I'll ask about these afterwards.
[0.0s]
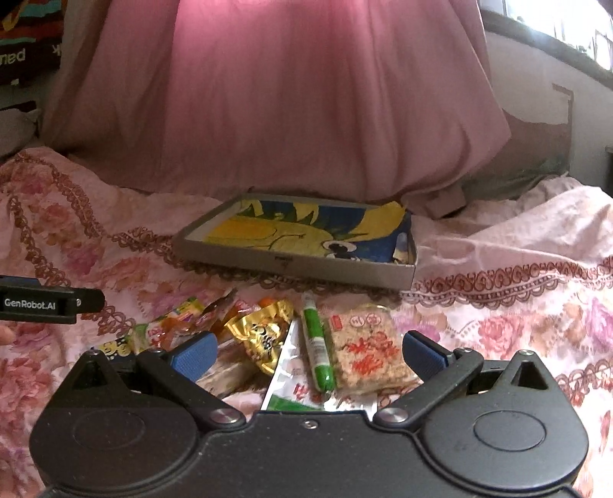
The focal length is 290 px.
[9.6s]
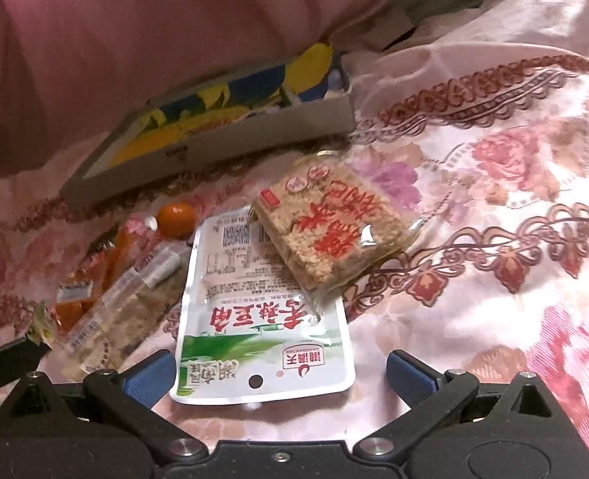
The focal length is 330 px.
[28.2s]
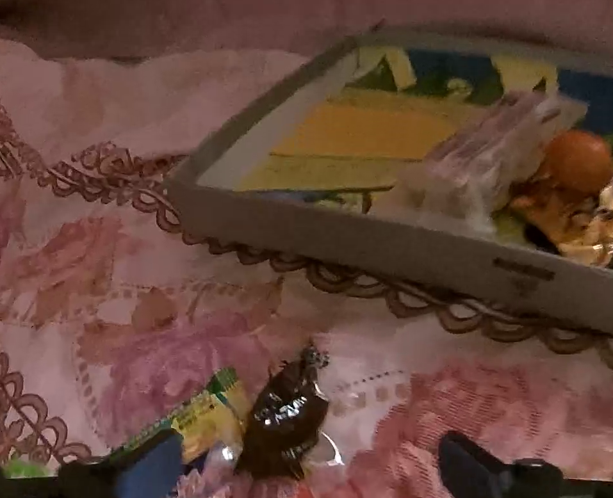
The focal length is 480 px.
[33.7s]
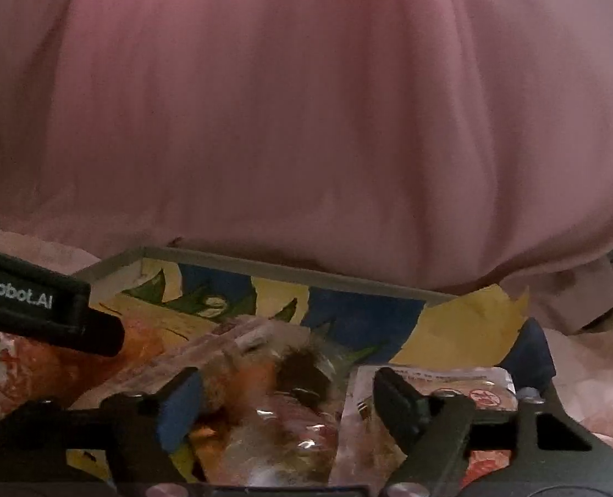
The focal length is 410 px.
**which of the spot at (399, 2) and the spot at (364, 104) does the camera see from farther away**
spot at (364, 104)

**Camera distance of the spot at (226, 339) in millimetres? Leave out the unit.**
227

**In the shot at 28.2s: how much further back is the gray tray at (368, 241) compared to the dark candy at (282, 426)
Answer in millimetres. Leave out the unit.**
49

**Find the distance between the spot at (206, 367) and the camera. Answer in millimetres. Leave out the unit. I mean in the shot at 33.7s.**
202

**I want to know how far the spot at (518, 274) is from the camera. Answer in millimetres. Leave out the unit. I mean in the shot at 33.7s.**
367

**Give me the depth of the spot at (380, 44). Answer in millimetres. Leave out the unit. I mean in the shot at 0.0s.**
451

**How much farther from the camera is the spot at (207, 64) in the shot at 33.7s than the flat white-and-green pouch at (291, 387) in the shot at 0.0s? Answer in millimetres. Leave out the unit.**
265

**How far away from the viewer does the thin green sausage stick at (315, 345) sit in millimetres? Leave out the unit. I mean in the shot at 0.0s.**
265

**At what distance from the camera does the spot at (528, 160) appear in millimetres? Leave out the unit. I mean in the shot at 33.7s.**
331

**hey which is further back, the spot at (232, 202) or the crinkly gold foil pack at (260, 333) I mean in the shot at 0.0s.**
spot at (232, 202)

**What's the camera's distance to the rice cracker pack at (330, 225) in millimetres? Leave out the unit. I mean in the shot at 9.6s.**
198

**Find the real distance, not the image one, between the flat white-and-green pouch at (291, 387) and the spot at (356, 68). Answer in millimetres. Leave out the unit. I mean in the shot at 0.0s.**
568

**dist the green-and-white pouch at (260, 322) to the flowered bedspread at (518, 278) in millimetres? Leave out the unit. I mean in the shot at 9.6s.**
146

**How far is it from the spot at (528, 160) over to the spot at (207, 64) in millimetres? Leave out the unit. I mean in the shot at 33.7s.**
411

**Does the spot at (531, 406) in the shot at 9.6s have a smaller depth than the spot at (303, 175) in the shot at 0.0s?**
Yes.

